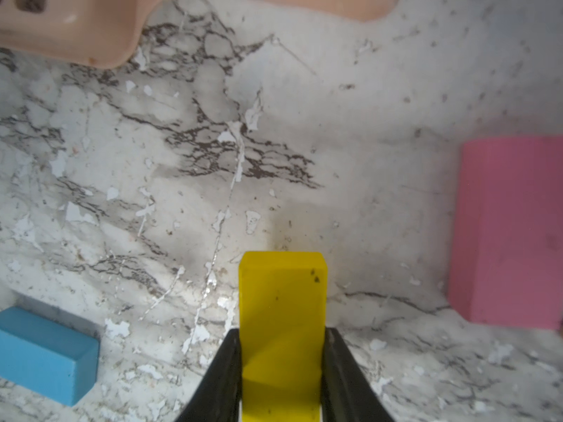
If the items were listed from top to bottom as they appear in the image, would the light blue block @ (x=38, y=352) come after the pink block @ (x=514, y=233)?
yes
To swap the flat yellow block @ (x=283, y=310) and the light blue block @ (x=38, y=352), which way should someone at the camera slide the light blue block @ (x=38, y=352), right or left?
right
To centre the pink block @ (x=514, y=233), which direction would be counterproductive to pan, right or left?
left
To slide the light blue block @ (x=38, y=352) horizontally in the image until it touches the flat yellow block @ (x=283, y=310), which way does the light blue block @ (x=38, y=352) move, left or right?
right
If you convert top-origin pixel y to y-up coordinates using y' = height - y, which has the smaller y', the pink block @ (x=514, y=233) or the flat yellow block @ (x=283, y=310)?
the flat yellow block
